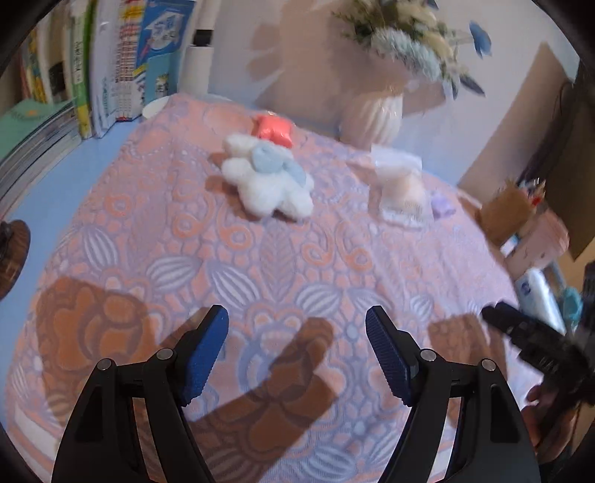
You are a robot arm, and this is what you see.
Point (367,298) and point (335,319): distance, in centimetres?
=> 3.4
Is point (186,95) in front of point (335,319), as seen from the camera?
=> Nope
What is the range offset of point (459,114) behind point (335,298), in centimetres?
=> 16.8
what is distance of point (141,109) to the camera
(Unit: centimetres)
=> 25.3
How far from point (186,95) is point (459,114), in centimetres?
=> 51.1
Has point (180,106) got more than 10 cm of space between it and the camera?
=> Yep
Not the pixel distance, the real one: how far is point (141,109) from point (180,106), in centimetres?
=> 10.7
